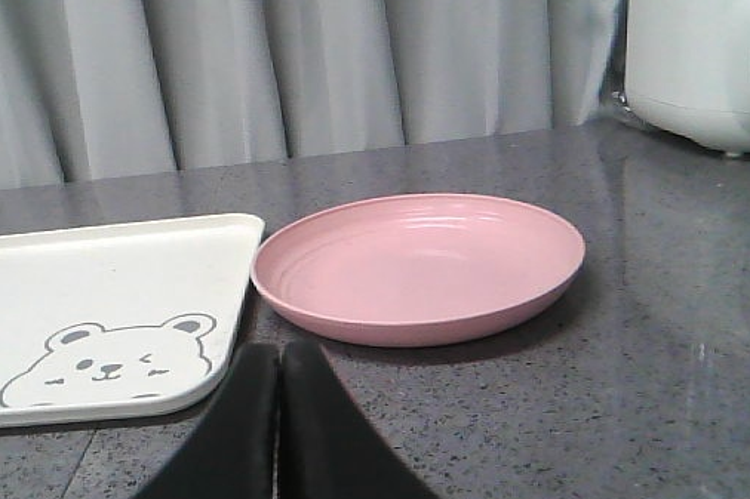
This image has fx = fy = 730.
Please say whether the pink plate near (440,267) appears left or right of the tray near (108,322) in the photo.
right
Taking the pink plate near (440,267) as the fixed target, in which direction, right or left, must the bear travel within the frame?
right
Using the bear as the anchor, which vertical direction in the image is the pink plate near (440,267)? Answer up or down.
up
